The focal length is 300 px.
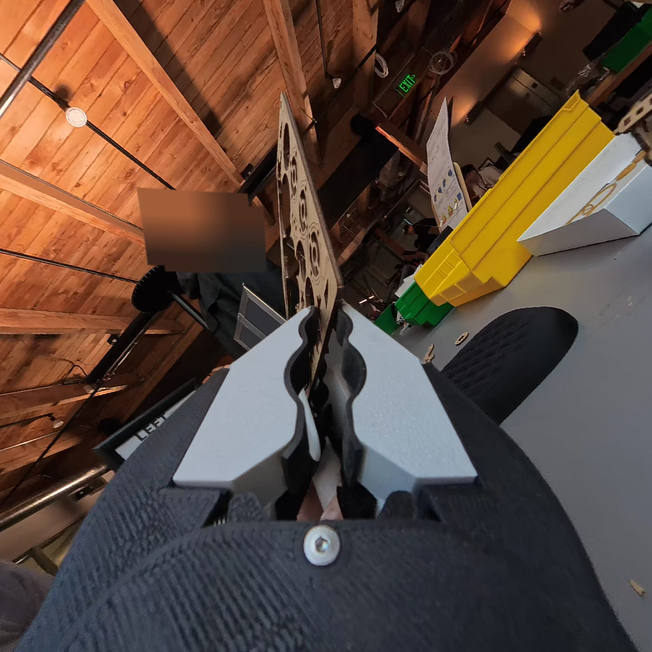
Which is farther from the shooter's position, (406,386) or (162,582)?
(406,386)

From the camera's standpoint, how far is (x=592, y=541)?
10.6 centimetres

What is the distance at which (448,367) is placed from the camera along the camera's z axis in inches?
12.27

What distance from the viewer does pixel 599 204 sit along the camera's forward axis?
1.144ft

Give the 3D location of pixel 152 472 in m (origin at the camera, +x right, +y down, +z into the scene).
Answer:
(-0.037, 0.032, 0.065)

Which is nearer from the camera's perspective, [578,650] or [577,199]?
[578,650]

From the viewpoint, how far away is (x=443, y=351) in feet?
1.478

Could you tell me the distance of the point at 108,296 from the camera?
3.796m

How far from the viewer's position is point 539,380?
0.199m

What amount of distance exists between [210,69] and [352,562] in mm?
3854

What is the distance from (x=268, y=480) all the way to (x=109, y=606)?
0.103 ft

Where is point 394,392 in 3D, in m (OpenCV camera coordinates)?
(0.019, 0.019, 0.085)

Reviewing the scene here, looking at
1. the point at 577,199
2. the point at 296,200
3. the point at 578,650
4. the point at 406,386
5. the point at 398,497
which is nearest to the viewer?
the point at 578,650

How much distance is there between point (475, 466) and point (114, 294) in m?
4.677

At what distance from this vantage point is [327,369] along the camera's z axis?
0.191 m

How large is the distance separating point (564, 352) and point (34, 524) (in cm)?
731.1

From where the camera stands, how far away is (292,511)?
175 millimetres

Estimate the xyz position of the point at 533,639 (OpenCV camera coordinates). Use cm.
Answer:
(2.8, 4.2, 3.9)

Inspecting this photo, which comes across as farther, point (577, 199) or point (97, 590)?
point (577, 199)

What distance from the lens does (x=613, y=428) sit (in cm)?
13.2

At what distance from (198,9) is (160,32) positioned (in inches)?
14.74

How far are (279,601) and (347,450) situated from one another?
0.112 ft

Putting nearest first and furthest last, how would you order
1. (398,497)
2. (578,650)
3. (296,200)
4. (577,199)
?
1. (578,650)
2. (398,497)
3. (296,200)
4. (577,199)
